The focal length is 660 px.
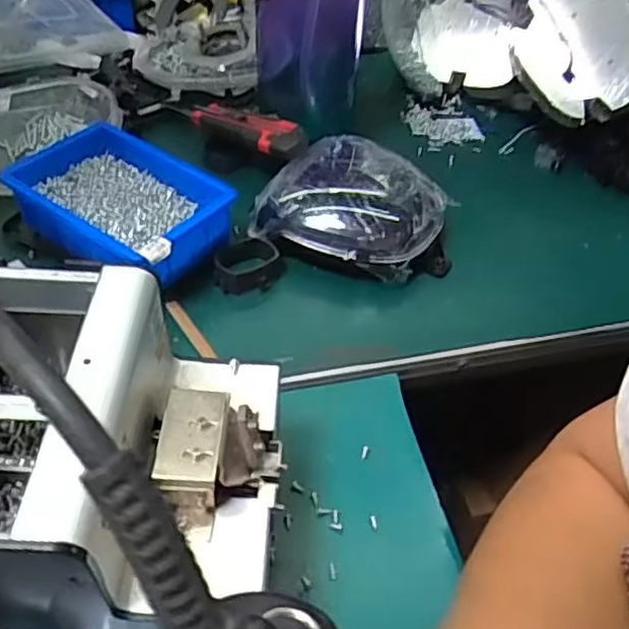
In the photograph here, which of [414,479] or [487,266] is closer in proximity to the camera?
[414,479]

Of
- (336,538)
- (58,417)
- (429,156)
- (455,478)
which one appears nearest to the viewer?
(58,417)

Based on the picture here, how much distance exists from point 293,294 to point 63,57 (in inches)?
14.28

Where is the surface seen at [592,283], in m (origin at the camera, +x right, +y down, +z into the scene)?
(0.237, -0.026, 0.556)

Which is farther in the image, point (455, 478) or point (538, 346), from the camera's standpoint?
point (455, 478)

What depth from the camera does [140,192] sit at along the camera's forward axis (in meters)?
0.506

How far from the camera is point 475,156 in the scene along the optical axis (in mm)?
623

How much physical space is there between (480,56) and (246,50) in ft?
0.785

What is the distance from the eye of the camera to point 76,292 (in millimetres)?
294

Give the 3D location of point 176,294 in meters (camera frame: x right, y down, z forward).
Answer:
(-0.101, -0.015, 0.483)

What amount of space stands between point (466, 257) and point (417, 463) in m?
0.202

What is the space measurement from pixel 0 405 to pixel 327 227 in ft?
0.969

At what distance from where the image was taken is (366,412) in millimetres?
418

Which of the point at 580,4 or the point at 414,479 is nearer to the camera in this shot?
the point at 414,479

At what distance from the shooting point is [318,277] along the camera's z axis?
51.0cm

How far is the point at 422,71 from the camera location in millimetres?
678

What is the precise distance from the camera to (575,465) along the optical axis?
0.351 meters

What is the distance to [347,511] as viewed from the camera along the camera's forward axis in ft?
1.230

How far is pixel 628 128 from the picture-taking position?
1.990 ft

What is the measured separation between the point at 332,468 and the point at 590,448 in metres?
0.144

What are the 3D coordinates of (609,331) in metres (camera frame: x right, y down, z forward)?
(0.220, 0.012, 0.490)

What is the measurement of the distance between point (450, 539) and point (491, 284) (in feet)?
0.782

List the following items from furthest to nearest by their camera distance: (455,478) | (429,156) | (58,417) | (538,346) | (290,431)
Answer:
1. (455,478)
2. (429,156)
3. (538,346)
4. (290,431)
5. (58,417)
